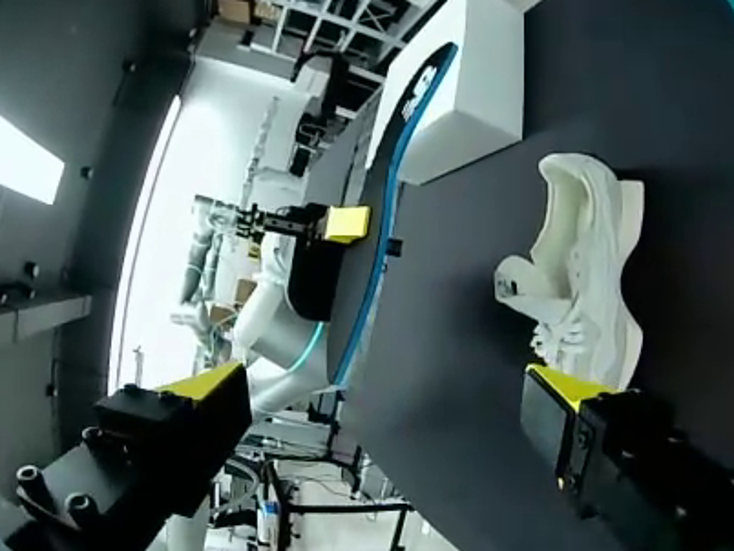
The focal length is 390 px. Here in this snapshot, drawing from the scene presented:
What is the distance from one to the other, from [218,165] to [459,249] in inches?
179.76

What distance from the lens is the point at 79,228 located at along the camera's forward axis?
3.912 meters

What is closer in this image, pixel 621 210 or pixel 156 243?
pixel 621 210

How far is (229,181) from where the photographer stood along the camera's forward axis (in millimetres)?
4575

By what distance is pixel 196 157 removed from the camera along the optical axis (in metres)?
4.453

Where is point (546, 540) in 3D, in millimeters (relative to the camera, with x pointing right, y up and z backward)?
(211, -337, -352)

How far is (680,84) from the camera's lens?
287 mm

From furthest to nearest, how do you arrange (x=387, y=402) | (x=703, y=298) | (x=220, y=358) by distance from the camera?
(x=220, y=358)
(x=387, y=402)
(x=703, y=298)

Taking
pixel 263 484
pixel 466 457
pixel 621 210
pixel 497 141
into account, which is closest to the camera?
pixel 621 210

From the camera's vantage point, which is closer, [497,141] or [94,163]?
[497,141]

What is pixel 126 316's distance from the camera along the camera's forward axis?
4.285 meters

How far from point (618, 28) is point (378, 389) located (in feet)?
2.870

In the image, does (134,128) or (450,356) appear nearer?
(450,356)

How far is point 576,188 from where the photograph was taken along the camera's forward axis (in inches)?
14.69

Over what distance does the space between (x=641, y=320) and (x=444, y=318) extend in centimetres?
39.6

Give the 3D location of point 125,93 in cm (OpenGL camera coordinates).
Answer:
(-325.8, 227.4, -391.7)

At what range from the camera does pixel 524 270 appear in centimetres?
34.7

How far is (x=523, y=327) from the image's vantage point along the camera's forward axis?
50.1 cm

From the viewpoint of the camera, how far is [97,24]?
253.4 cm

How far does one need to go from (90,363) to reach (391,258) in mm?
5019

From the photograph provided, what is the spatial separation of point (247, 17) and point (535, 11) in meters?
4.717

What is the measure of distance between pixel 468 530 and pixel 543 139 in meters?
0.619

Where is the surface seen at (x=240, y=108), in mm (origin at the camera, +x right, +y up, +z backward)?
(-1714, 2165, -4542)
